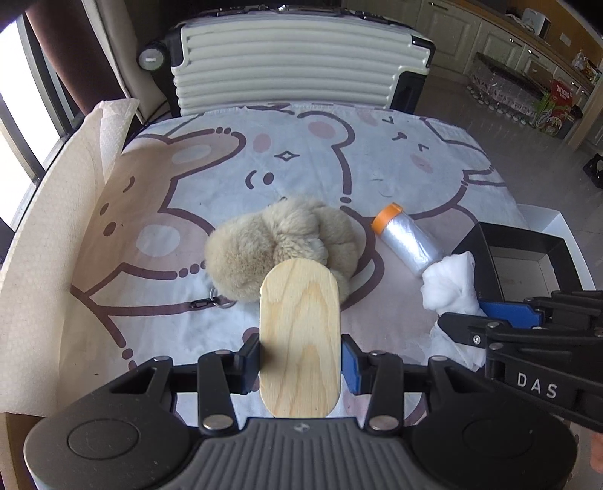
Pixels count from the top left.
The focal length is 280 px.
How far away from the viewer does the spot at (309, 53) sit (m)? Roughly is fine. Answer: 0.37
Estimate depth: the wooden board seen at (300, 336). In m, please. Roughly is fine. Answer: 0.14
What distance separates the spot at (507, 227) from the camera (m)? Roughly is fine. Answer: 0.28
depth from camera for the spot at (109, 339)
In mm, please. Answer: 262
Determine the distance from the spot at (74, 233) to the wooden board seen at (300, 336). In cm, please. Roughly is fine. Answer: 34
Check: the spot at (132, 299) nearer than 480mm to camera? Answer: Yes
